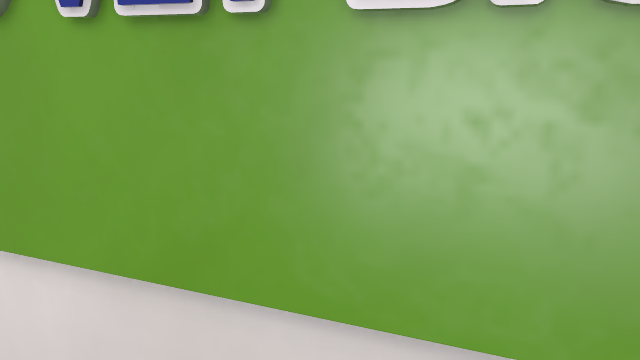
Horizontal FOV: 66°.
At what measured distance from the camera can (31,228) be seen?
497 mm

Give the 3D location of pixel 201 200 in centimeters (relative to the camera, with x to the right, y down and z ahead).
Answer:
(-9.9, 1.7, 41.4)

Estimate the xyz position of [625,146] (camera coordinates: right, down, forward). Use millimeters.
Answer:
(181, -20, 294)

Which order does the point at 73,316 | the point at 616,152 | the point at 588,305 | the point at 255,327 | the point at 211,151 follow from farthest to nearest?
the point at 73,316, the point at 255,327, the point at 211,151, the point at 588,305, the point at 616,152

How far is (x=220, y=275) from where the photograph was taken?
421 millimetres

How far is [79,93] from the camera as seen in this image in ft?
1.45

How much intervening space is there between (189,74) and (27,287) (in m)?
0.34

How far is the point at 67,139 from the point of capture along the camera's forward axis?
1.503 feet

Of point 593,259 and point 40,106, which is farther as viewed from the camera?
point 40,106

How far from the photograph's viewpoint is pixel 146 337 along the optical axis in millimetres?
499

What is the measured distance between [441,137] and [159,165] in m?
0.24

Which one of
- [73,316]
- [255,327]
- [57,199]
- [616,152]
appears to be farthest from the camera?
[73,316]

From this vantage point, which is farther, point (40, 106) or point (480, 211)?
point (40, 106)

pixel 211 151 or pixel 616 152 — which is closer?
pixel 616 152

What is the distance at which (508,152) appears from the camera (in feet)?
1.04

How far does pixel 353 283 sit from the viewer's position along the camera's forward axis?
0.38 meters

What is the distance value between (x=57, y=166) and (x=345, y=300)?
30.0 cm

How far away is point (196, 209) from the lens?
41.8 centimetres

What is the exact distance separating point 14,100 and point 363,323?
0.39 m

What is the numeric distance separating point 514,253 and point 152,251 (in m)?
0.30

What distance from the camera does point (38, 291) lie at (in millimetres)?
547

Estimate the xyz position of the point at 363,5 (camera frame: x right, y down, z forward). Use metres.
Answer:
(0.029, -0.115, 0.327)

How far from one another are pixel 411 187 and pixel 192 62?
0.649 feet
